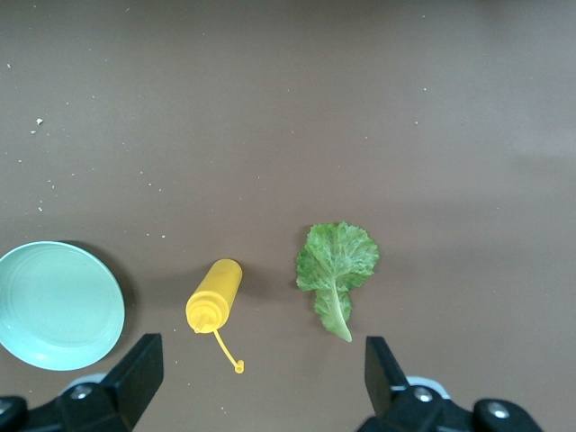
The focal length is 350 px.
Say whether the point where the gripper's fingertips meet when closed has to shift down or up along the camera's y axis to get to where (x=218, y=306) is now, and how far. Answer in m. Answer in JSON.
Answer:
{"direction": "down", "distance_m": 0.035}

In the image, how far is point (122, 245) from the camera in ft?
1.669

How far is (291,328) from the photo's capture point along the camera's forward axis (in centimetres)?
53.7

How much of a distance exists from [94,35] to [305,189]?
34.9 centimetres

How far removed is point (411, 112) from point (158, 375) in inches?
17.97

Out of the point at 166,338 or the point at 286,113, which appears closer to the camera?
the point at 286,113

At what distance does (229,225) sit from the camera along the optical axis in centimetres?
50.6

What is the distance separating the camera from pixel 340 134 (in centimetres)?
48.6

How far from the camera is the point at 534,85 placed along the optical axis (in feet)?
1.568

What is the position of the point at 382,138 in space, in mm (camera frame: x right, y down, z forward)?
(130, -111, 488)

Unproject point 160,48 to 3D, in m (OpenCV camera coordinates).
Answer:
(-0.174, -0.227, 0.463)

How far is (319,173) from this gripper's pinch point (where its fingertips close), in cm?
35.7

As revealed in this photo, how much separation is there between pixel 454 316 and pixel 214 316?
0.377 metres

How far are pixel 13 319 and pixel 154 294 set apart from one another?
21.5cm

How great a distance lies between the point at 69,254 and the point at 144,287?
0.377 feet

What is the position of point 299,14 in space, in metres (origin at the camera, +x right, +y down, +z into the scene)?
(0.012, -0.268, 0.458)

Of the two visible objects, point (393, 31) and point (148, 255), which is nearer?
point (393, 31)

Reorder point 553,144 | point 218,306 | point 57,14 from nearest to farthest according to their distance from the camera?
point 218,306 → point 57,14 → point 553,144

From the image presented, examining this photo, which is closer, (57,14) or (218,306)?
(218,306)

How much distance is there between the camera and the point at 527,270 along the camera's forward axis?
0.524 meters

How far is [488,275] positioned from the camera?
52.5cm

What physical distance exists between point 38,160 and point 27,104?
2.98 inches

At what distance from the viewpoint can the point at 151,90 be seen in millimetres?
472

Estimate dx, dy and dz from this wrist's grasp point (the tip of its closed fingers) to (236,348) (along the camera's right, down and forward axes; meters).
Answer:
(-0.073, 0.145, 0.377)

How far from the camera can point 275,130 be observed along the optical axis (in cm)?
48.4

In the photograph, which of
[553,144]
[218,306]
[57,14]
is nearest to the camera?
[218,306]

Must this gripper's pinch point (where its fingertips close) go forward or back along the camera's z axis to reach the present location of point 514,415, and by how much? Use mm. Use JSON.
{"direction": "back", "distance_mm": 72}
